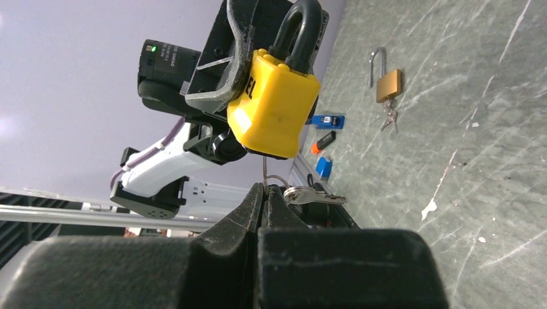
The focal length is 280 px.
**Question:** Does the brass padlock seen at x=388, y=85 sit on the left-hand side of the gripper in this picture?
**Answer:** No.

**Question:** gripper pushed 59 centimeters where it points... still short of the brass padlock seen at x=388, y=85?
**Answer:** No.

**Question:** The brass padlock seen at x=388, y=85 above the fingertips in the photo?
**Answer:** Yes.

